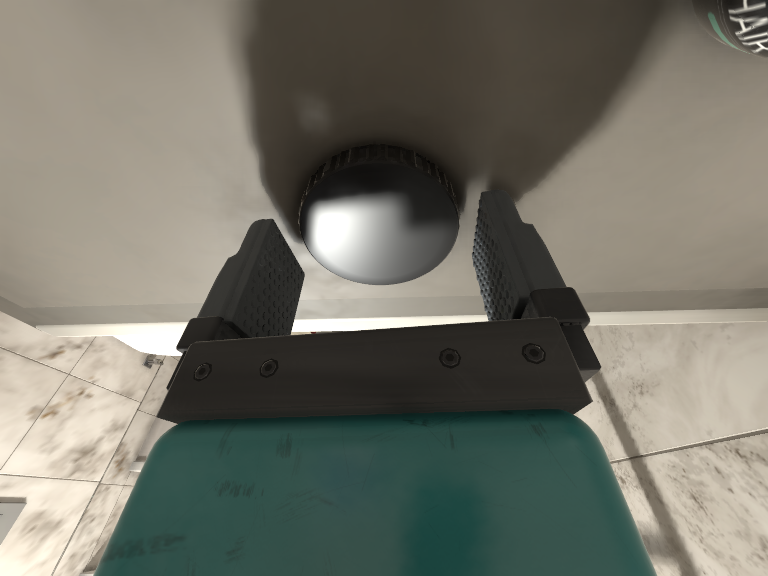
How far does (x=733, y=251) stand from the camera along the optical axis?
0.154 m

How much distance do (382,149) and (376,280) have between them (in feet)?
0.228

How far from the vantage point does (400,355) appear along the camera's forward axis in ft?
0.211

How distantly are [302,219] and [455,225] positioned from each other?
6.8cm

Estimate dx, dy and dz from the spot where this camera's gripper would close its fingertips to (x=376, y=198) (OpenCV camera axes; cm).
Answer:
(-0.1, -1.4, -1.6)

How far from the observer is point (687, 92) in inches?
3.74

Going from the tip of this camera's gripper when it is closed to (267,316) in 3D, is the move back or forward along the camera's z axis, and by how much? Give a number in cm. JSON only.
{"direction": "back", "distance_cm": 2.2}

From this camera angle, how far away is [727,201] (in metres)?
0.129

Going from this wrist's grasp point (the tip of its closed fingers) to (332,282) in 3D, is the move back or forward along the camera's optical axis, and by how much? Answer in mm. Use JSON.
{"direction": "forward", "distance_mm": 48}

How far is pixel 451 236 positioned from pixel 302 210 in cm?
6.8

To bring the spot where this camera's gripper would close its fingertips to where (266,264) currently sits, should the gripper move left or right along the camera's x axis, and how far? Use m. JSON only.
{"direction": "left", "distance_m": 0.045}

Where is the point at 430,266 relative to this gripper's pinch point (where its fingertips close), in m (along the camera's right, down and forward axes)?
(0.026, 0.012, 0.016)

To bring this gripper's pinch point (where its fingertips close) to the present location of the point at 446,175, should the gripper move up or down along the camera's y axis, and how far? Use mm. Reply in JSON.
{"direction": "up", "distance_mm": 25}

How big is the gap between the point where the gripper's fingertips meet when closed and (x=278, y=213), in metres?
0.051

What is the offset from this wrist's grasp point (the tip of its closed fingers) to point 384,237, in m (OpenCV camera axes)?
(0.002, -0.001, 0.001)

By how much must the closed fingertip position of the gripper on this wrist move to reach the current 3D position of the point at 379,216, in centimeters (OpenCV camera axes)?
(0.0, -0.8, -0.9)

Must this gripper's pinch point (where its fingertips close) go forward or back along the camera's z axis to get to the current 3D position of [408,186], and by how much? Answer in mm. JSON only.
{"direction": "back", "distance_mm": 20}

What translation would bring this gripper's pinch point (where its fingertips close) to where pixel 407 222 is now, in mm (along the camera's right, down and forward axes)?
(12, -6, -6)

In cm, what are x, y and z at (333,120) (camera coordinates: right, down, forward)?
(-1.9, -6.2, 10.2)

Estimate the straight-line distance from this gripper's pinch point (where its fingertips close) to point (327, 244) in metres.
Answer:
0.025
